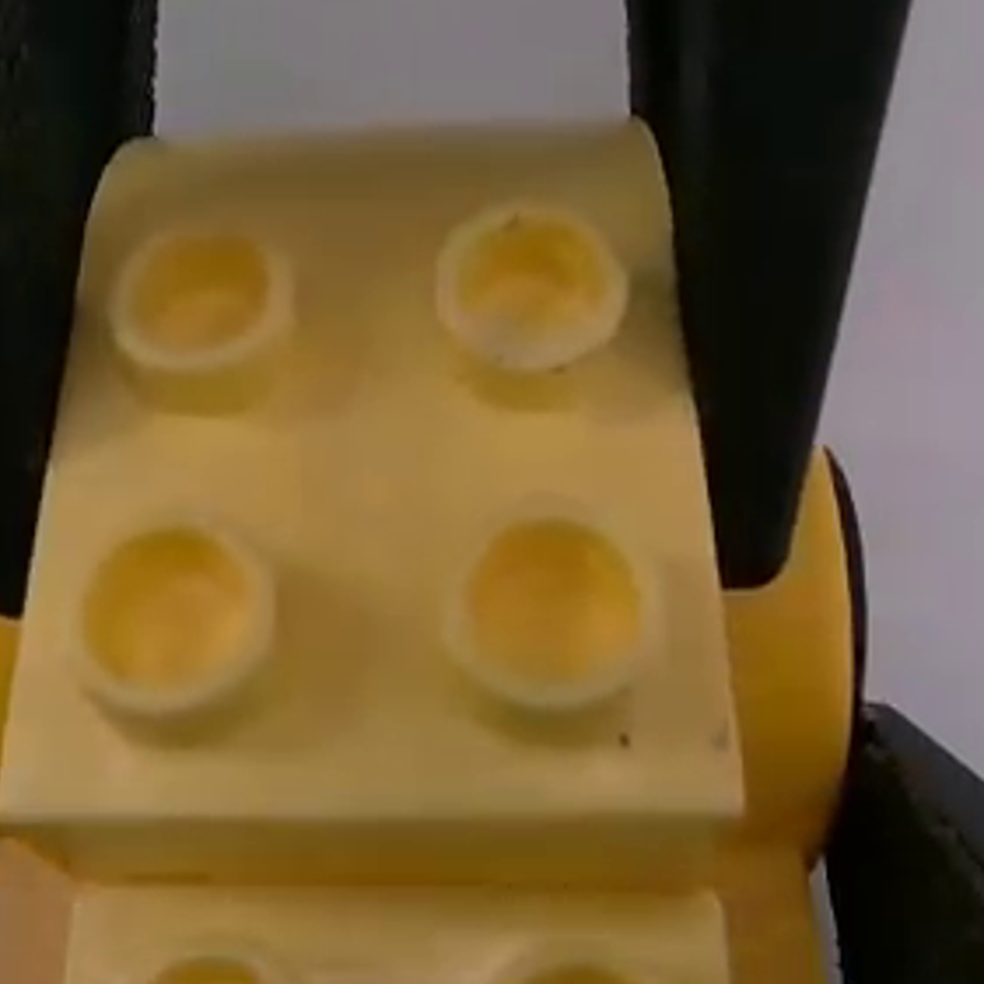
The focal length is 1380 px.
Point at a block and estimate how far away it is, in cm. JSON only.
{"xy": [372, 618], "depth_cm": 6.5}
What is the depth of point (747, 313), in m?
0.07
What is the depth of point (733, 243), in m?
0.07
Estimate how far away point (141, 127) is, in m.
0.09
